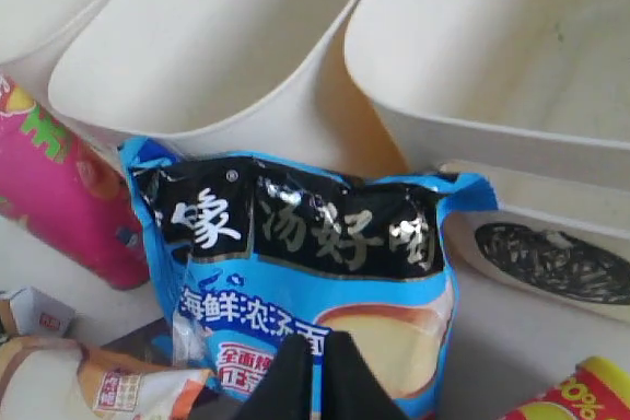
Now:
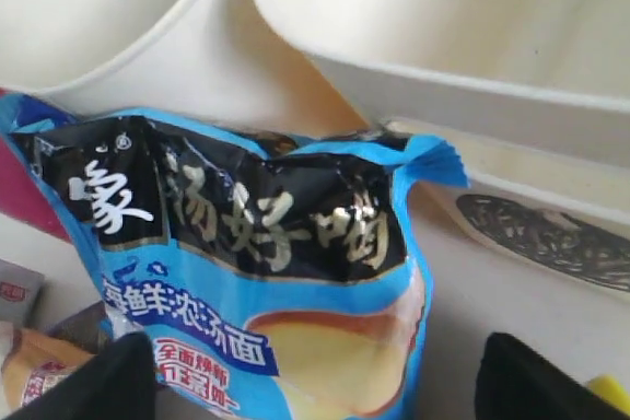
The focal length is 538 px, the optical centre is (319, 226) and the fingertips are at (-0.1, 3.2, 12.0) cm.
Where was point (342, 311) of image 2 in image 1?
[398, 304]
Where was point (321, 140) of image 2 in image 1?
[390, 175]
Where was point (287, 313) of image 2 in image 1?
[352, 307]
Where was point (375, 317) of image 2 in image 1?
[421, 310]
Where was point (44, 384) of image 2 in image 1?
[119, 383]
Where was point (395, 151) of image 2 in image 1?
[448, 183]
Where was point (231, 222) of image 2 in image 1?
[319, 233]
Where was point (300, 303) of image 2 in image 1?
[365, 298]
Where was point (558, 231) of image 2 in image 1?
[554, 250]
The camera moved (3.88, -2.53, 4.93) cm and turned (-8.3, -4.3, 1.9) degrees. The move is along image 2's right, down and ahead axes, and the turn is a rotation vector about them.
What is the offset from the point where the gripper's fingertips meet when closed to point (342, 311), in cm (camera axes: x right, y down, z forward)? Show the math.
Match in image 1: (398, 304)
Lens distortion: small
Without the rotation = (398, 304) rotated by (8.3, 4.3, -1.9) degrees = (440, 223)
Disparity in x = 440 − 342 = 98 px
Pixels from centre = 440 − 319 = 121 px
Depth = (focal length × move right − pixels from centre × move ahead) / disparity = (538 × 3.88 − 121 × 4.93) / 98 = (2087.44 − 596.53) / 98 = 1490.91 / 98 = 15.2 cm
Right of the camera = (x − centre x) × depth / focal length = (342 − 319) × 15.2 / 538 = 0.6 cm
Down from the camera = (y − centre y) × depth / focal length = (311 − 226) × 15.2 / 538 = 2.4 cm
From the fingertips = (right, down, depth) − fingertips = (0.6, 2.4, 15.2) − (-0.1, 3.2, 12.0) = (0.7, -0.8, 3.2) cm
If I closed now, would that point be between the fingertips? no
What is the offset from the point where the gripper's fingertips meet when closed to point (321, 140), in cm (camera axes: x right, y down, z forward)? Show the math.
Match in image 1: (390, 175)
Lens distortion: small
Without the rotation = (390, 175) rotated by (8.3, 4.3, -1.9) degrees = (431, 90)
Disparity in x = 431 − 321 = 110 px
Pixels from centre = 431 − 319 = 112 px
Depth = (focal length × move right − pixels from centre × move ahead) / disparity = (538 × 3.88 − 112 × 4.93) / 110 = (2087.44 − 552.16) / 110 = 1535.28 / 110 = 14.0 cm
Right of the camera = (x − centre x) × depth / focal length = (321 − 319) × 14.0 / 538 = 0.1 cm
Down from the camera = (y − centre y) × depth / focal length = (140 − 226) × 14.0 / 538 = -2.2 cm
From the fingertips = (right, down, depth) − fingertips = (0.1, -2.2, 14.0) − (-0.1, 3.2, 12.0) = (0.2, -5.4, 2.0) cm
If I closed now, would that point be between the fingertips? no
